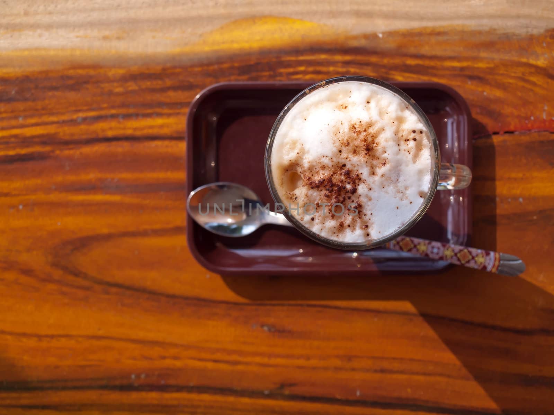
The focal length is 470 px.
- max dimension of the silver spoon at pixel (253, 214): 18.1 cm
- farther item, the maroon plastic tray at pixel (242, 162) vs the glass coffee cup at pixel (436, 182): the maroon plastic tray
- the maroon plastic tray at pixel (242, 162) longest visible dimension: 15.0 cm
